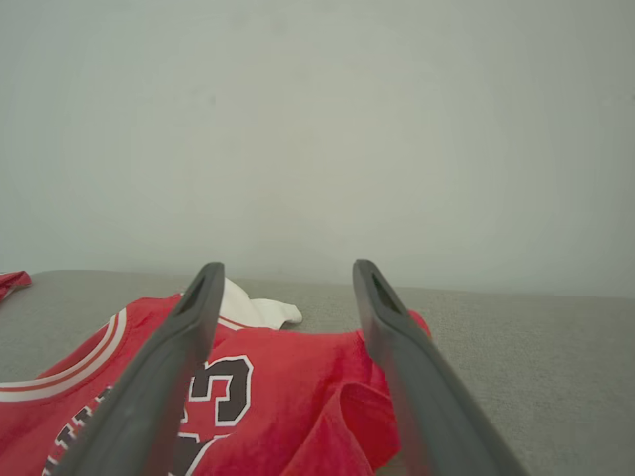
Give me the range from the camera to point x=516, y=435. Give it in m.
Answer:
0.202 meters
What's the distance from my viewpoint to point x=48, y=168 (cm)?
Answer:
66.6 centimeters
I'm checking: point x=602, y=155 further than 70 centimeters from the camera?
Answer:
No
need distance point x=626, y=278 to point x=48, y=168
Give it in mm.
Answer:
1056 millimeters
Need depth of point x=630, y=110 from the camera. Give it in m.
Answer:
0.403 meters
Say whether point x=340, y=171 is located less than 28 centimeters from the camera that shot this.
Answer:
No
